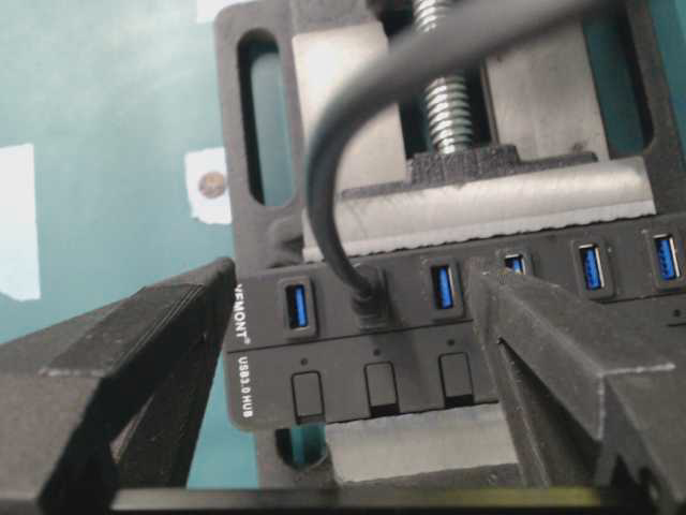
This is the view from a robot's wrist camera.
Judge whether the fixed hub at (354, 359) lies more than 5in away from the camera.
yes
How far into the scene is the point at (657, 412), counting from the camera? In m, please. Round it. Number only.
0.08
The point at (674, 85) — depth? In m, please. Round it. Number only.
0.26
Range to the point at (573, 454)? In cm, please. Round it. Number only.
12
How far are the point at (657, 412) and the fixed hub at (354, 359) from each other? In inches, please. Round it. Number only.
5
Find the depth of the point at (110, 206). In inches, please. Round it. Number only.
11
